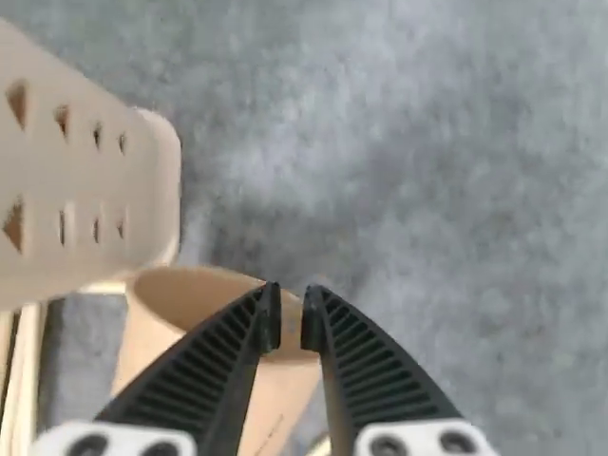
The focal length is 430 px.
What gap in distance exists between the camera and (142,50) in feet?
0.617

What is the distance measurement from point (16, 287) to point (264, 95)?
4.83 inches

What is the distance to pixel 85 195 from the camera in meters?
0.118

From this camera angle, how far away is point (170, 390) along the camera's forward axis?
8.5 centimetres

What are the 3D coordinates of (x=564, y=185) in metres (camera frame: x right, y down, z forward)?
(0.105, -0.018, 0.180)

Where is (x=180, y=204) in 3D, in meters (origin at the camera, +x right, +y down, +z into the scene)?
(-0.057, -0.010, 0.186)

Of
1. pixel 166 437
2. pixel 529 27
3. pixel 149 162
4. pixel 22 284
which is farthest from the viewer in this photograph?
pixel 529 27

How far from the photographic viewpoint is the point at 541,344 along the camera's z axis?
18.0 cm

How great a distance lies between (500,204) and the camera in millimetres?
181

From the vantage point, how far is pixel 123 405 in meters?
0.079

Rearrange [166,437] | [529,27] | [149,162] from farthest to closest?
1. [529,27]
2. [149,162]
3. [166,437]

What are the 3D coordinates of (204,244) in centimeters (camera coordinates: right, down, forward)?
(-4.7, 0.7, 18.5)

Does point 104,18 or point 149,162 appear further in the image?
point 104,18

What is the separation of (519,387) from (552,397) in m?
0.014

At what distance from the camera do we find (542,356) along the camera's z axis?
180 millimetres

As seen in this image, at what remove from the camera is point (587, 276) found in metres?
0.179

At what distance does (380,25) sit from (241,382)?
15.6 centimetres

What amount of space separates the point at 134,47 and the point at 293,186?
0.093 metres

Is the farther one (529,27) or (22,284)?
(529,27)

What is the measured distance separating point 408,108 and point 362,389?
0.129m

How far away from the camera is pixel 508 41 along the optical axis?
18.1 centimetres

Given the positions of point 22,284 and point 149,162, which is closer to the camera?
point 22,284

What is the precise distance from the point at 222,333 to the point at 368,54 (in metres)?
0.135
